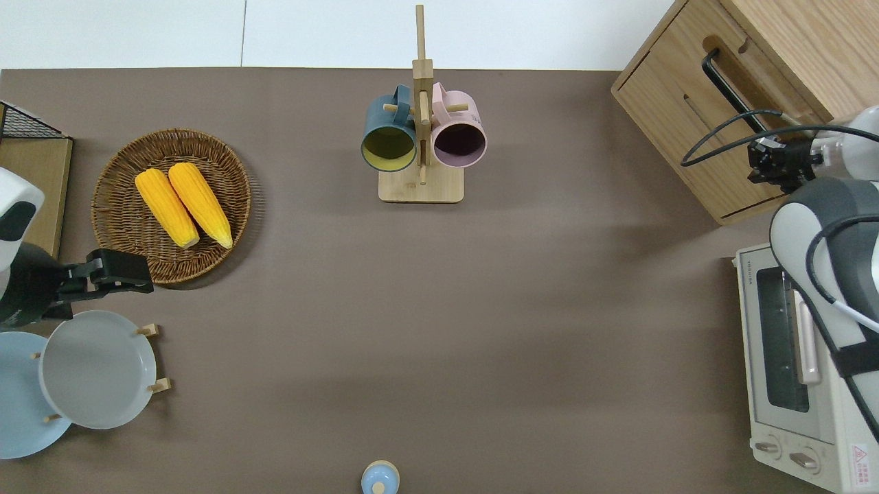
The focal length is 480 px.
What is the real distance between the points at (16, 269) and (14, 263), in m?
0.006
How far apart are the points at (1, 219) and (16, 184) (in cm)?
2.8
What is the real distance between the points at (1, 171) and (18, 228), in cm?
4.4
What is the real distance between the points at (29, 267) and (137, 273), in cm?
9.6
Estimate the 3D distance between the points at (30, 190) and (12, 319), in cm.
11.2
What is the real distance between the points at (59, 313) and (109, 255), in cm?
13.7
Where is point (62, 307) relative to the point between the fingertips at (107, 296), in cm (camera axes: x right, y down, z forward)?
-4.1, 1.1, -1.1
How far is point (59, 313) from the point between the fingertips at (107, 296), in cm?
4.5
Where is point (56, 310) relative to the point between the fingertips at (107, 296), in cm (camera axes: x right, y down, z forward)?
-3.9, 1.2, -2.1
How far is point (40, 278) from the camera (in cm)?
38.9
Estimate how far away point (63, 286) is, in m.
0.42
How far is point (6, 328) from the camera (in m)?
0.39
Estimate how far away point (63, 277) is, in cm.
41.3
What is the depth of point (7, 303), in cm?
36.4
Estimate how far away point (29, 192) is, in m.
0.35
